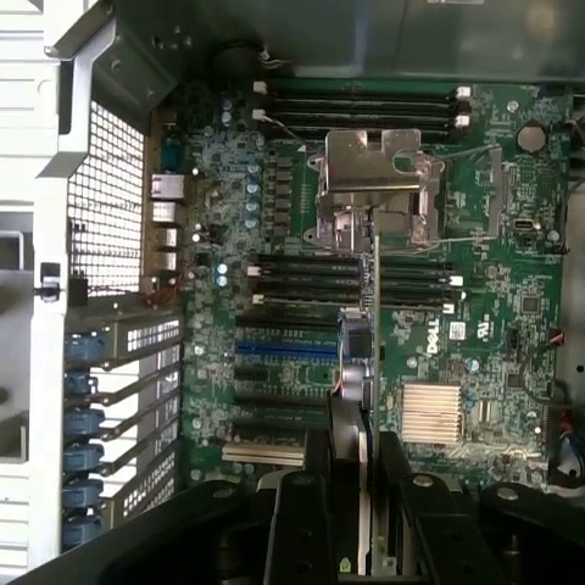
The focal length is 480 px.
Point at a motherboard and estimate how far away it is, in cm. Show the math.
Pixel: (469, 255)
Endpoints: (180, 281), (559, 285)
Apparent span = sqrt((559 - 180)^2 + (285 - 281)^2) = 379 px
True span: about 28.5 cm
Distance from the camera = focal length * true span / apparent span = 480 * 28.5 / 379 = 36.1 cm
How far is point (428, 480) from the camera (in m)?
0.109
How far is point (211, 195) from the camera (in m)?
0.367
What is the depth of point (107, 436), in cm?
26.9
